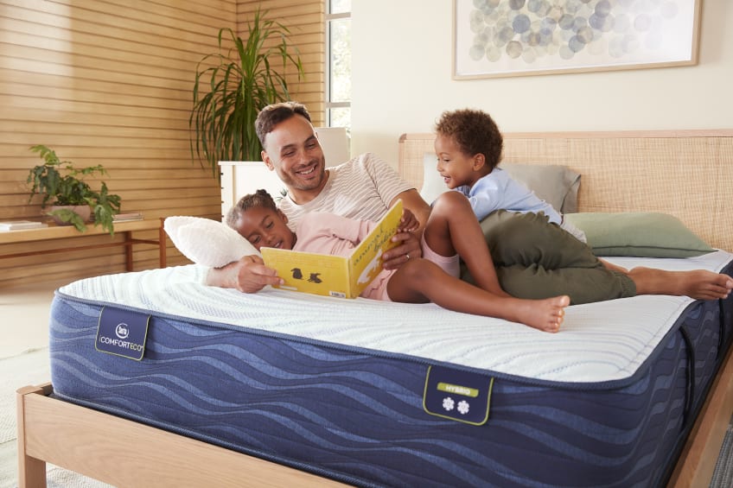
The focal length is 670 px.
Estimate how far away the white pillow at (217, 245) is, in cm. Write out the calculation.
Opposite edges: (165, 232), (259, 254)
Actual span ≈ 25.5 cm
Span in the image = √((259 − 165)² + (254 − 232)²) = 97 px
Depth = focal length × actual span / span in the image = 670 × 25.5 / 97 = 176.1 cm
